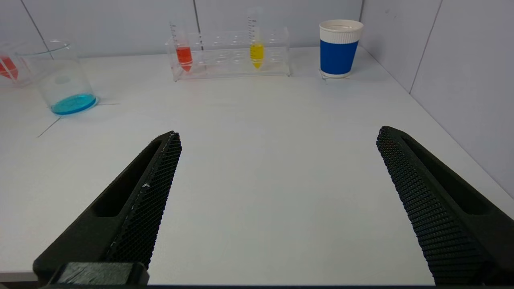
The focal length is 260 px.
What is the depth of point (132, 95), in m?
0.488
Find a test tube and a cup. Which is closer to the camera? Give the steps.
Test tube: at (255, 29), depth ≈ 48.7 cm
Cup: at (339, 31), depth ≈ 44.1 cm
Compare the depths: 44.1 < 48.7
Answer: cup
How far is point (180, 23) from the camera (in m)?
0.636
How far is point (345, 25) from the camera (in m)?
0.487
